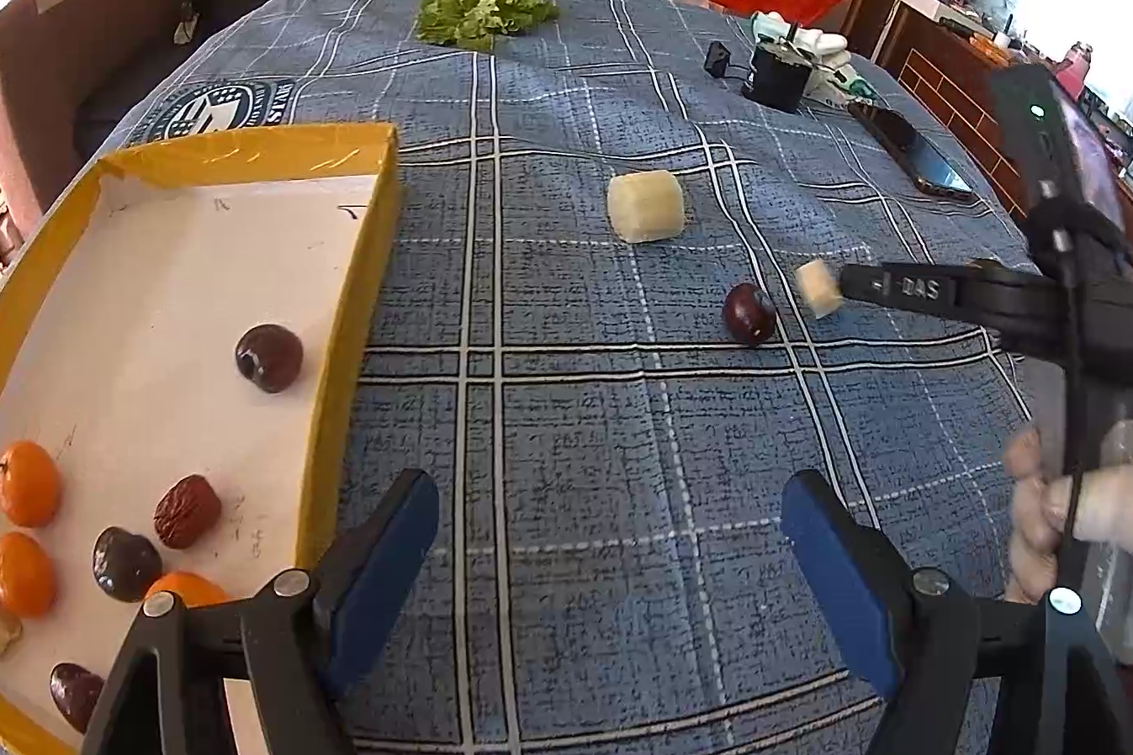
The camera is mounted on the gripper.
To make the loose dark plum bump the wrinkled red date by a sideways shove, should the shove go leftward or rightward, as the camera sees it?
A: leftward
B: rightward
A
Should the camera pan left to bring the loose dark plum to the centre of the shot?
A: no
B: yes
A
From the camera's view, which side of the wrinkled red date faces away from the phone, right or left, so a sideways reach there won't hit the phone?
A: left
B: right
A
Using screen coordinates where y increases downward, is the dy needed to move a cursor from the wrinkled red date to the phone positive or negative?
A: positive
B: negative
B
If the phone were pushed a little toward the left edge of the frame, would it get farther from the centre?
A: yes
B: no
B
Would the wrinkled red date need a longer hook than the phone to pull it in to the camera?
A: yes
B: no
B
